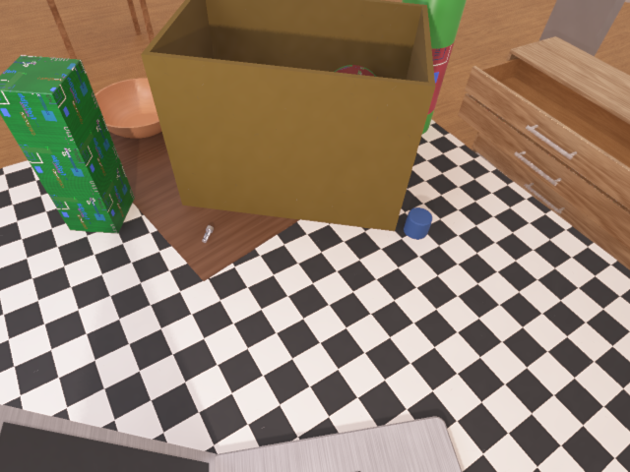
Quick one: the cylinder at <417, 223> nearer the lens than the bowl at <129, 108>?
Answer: yes
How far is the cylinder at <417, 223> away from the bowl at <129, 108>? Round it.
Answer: 52 centimetres
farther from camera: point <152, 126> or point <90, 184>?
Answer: point <152, 126>
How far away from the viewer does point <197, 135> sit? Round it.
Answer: 51 centimetres
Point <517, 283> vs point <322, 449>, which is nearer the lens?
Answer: point <322, 449>
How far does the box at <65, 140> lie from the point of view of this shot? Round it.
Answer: 45 centimetres
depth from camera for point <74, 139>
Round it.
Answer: 45 centimetres
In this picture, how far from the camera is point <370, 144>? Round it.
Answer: 49 centimetres
